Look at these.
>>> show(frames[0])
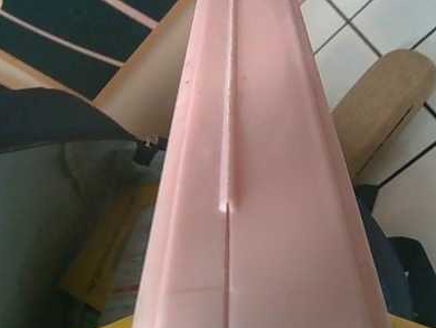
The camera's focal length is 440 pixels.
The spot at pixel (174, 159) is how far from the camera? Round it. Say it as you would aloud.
eight centimetres
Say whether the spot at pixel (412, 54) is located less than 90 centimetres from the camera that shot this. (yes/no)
yes
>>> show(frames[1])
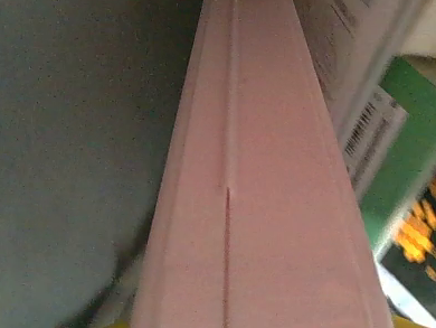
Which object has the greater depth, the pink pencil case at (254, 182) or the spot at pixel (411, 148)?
the spot at pixel (411, 148)
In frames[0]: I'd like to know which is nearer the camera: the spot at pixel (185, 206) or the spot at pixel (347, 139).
the spot at pixel (185, 206)
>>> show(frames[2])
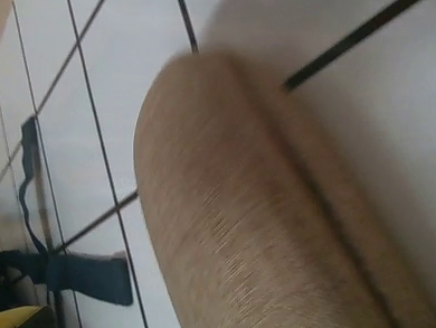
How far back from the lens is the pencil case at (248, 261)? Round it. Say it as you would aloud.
eleven centimetres
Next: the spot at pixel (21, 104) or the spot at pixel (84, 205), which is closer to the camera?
the spot at pixel (84, 205)
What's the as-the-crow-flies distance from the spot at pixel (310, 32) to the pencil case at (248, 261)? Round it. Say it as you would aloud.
seven centimetres
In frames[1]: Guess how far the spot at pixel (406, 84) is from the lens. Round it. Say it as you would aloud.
sixteen centimetres
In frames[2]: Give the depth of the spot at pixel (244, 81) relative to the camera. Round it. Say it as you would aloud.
thirteen centimetres
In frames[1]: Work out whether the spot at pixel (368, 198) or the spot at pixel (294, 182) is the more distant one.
the spot at pixel (368, 198)
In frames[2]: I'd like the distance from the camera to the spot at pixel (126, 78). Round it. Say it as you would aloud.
twenty-two centimetres
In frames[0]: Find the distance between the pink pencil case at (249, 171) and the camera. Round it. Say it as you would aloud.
seven centimetres
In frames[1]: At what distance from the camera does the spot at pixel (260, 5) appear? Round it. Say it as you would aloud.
thirteen centimetres
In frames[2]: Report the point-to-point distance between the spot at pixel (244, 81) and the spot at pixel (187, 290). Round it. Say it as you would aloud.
six centimetres
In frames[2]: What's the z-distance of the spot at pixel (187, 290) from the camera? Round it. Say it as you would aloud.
twelve centimetres
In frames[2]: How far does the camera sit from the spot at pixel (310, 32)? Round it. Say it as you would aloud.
twelve centimetres
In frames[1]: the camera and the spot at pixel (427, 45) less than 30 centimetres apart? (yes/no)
yes
